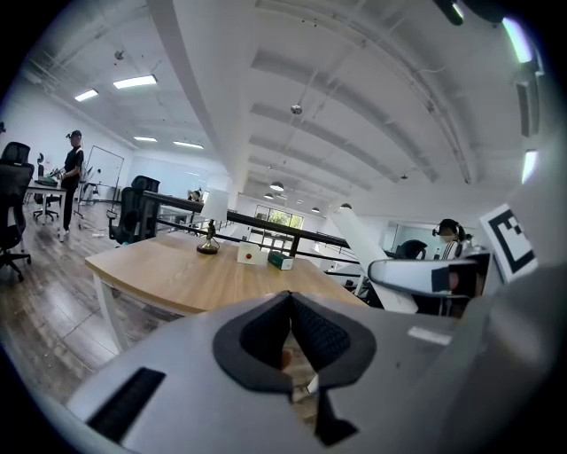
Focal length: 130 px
The white box at x=247, y=254 closer than 2 m to the lens? Write 1 for yes and 0 for no.
1

How far is point x=263, y=156 from where the picture was taken?
It's about 4.85 m away.

Which is farther away in this picture, point x=372, y=200 or point x=284, y=215?
I think point x=284, y=215.

So how far away from us is point x=283, y=153 in this picture?
I'd estimate 4.43 m.

How far into the scene is point x=365, y=153, counting from the camera?
3.45 m.

Let me know the depth of point x=282, y=115.
It's 2.92 m away.

